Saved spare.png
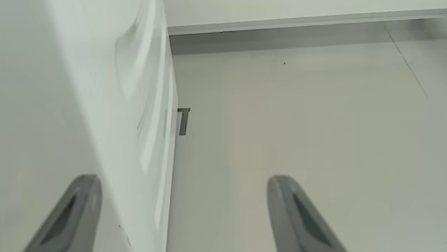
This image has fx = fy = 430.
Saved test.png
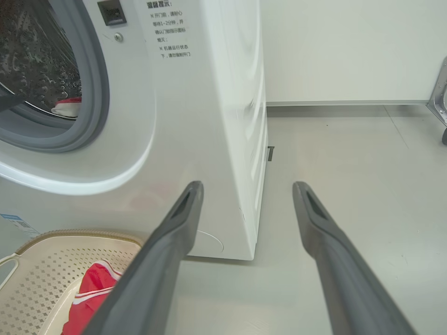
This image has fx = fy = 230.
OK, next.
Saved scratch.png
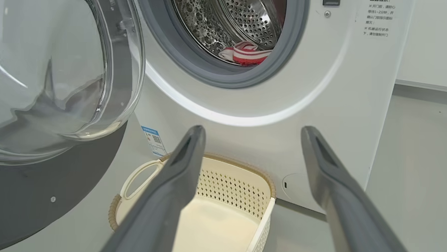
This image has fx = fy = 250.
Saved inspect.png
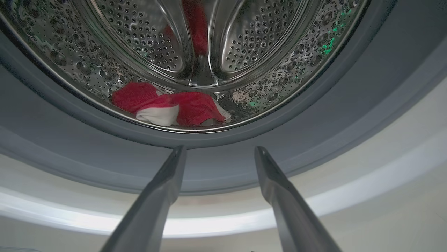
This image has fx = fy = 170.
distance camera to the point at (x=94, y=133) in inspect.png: 15cm.
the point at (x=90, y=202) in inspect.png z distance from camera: 16cm.
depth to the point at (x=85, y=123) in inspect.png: 15cm.
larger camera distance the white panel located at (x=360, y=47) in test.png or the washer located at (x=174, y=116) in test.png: The white panel.
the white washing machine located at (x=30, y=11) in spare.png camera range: 23cm.
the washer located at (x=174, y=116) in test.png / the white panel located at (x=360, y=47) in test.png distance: 71cm.
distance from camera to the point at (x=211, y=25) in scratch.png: 76cm.
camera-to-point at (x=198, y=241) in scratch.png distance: 55cm.
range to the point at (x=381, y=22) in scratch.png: 28cm.
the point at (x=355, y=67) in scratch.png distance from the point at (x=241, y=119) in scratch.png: 24cm.
